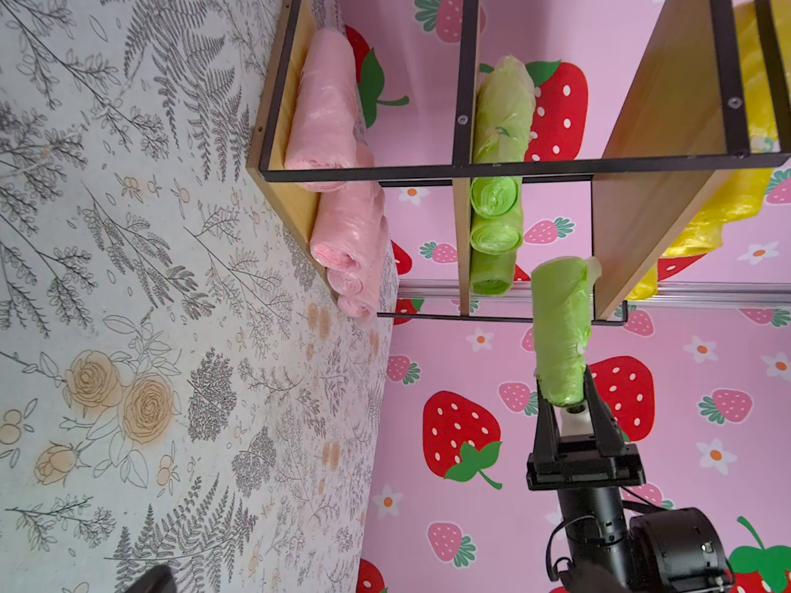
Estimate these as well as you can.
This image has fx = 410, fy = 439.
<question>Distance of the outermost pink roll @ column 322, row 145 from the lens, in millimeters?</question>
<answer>348 mm.</answer>
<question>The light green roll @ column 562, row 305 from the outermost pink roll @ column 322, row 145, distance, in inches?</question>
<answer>Roughly 9.5 in in a straight line.</answer>
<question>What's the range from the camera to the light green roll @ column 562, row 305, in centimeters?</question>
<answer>34.5 cm or so.</answer>
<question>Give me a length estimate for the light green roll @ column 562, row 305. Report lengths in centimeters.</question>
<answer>around 12.7 cm</answer>
